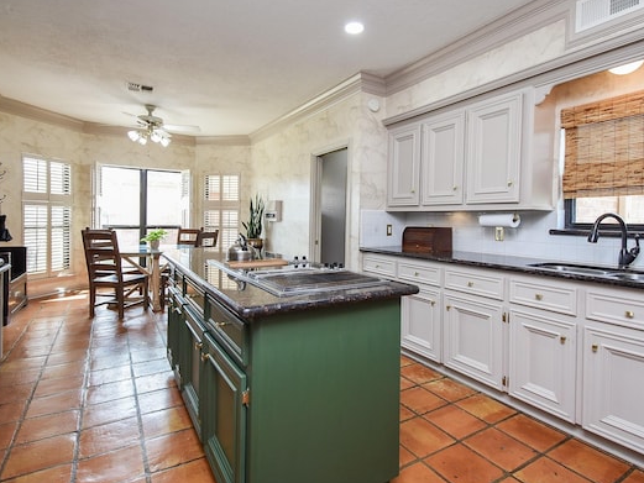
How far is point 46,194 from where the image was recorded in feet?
17.5

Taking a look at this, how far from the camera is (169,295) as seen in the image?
2750 millimetres

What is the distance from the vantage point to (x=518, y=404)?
2.37 meters

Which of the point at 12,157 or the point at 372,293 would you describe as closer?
the point at 372,293

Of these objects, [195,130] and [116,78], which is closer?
[116,78]

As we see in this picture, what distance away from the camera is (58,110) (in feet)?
17.2

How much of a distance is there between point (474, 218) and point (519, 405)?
1.50 m

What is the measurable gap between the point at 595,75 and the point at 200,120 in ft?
15.7

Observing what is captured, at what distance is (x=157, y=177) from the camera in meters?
6.58

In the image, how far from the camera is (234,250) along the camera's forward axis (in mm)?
2471

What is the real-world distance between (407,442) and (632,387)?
1.13 meters

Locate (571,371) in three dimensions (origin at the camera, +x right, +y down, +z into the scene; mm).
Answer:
(1364, 707, 2041)

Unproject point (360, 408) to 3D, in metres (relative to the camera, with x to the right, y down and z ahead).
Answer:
(0.15, 0.66, 1.49)

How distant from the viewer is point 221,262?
2346mm

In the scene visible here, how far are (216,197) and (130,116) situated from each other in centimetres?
185

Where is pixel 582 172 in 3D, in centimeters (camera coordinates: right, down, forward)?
(179, -48, 255)

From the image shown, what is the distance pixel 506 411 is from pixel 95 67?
4.56 m

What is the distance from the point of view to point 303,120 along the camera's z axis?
15.6 ft

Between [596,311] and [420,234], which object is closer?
[596,311]

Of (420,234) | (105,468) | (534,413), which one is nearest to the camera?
(105,468)

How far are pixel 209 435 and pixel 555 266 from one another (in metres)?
2.33

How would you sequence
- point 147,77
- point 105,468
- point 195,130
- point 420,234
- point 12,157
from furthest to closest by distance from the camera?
point 195,130, point 12,157, point 147,77, point 420,234, point 105,468

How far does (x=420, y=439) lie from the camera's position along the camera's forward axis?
6.76 feet
